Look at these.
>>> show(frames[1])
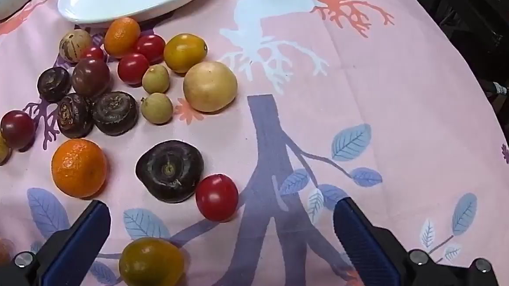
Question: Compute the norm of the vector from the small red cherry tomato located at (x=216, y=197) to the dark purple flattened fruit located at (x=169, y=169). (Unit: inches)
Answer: 1.6 inches.

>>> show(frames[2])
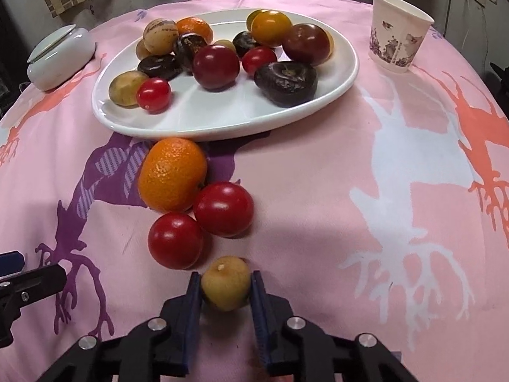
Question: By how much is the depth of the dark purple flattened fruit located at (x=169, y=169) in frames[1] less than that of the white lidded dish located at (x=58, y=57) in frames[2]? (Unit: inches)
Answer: 2.1 inches.

